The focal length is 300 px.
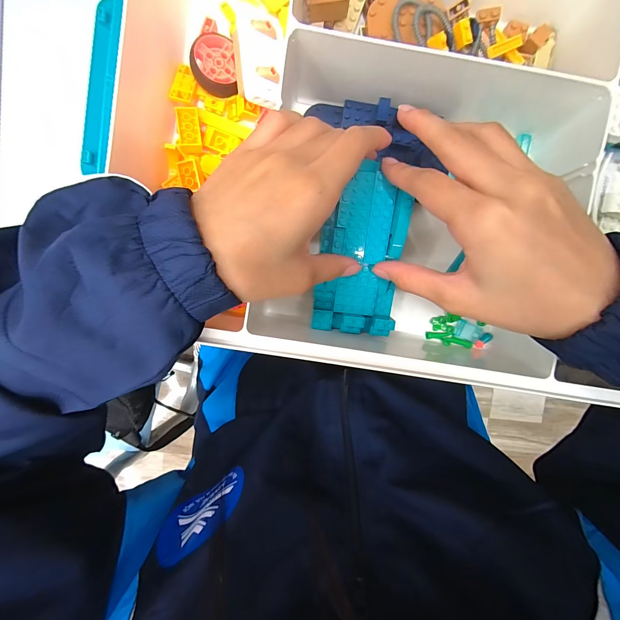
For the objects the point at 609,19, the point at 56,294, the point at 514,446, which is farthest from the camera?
the point at 514,446

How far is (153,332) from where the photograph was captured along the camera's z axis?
143 millimetres

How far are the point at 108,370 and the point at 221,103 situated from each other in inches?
8.54

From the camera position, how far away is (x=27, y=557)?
0.162 metres

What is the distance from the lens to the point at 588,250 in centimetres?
14.3

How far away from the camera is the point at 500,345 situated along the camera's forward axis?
0.252 metres

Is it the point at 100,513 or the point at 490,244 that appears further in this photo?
the point at 100,513

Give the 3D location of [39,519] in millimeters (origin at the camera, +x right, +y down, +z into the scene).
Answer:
(-160, 123, 175)

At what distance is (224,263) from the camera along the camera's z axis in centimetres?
14.7

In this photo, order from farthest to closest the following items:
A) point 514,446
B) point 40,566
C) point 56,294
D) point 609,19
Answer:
point 514,446
point 609,19
point 40,566
point 56,294

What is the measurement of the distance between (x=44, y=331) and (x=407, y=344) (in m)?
0.241

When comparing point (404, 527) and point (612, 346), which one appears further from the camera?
point (404, 527)

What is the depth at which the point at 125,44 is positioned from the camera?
0.178 metres

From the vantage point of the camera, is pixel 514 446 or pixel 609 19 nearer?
pixel 609 19

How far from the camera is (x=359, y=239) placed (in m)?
0.218

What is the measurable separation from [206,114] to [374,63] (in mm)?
133

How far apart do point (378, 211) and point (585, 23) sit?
0.661 ft

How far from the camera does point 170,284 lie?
5.46 inches

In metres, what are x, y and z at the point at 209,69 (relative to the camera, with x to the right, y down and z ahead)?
(-0.076, -0.183, 0.225)

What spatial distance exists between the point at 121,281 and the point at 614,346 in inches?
9.22

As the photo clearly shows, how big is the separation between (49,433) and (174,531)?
0.349 ft

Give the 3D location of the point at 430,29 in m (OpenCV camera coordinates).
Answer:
(0.091, -0.213, 0.225)

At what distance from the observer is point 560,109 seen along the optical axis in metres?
0.214
